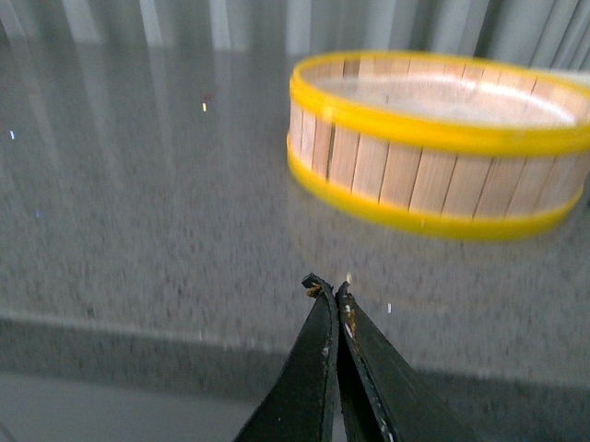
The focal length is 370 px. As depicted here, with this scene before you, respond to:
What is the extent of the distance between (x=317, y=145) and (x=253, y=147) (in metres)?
0.108

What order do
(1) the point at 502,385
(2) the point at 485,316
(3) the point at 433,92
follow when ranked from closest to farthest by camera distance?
(1) the point at 502,385 → (2) the point at 485,316 → (3) the point at 433,92

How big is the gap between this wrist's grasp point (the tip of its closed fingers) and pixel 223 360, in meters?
0.074

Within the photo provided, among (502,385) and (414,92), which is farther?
(414,92)

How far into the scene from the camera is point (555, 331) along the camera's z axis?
163 mm

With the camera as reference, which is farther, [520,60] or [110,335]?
[520,60]

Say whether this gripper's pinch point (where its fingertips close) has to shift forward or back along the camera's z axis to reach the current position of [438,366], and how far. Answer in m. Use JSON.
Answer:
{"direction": "forward", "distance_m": 0.044}

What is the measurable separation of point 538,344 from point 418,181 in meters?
0.095

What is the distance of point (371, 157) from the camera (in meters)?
0.207

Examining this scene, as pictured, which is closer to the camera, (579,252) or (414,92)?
(579,252)

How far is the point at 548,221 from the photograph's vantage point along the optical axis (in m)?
0.221

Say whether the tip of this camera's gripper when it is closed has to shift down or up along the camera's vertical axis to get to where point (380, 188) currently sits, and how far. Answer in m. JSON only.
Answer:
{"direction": "up", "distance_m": 0.043}

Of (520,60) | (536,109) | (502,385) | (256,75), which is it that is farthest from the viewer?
(520,60)

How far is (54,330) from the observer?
157 mm

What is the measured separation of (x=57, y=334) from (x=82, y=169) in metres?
0.159

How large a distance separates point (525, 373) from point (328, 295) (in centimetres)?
10.5

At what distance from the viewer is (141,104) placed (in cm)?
42.6

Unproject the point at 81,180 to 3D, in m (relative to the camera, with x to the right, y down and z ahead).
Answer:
(-0.154, -0.033, 0.263)

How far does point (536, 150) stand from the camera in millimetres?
184

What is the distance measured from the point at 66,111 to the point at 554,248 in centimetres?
45.6

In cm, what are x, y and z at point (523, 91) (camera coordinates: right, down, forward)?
(20.0, -11.8, 31.8)

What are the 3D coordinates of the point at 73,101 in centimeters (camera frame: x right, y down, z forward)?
(-25.8, -14.5, 42.5)

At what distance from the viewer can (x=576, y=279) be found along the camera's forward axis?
0.637 feet

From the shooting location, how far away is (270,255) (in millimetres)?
199

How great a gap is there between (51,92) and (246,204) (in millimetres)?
378

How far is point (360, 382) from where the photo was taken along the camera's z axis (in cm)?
7.1

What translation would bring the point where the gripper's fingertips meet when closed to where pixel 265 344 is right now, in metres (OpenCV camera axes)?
(-0.021, 0.027, 0.050)
